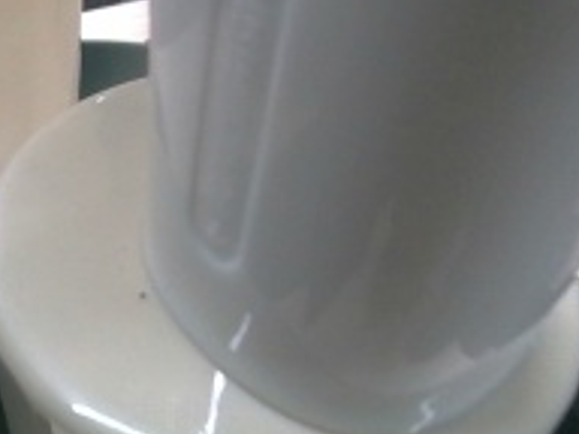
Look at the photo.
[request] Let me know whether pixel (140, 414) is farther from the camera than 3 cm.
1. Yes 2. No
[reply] 1.
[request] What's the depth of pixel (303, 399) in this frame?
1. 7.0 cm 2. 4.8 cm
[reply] 2.
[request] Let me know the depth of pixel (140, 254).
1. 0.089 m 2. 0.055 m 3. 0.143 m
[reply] 2.
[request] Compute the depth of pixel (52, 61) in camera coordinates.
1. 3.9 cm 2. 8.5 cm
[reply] 2.
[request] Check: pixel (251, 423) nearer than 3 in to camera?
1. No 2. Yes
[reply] 2.
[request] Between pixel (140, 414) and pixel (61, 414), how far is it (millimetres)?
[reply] 6 mm
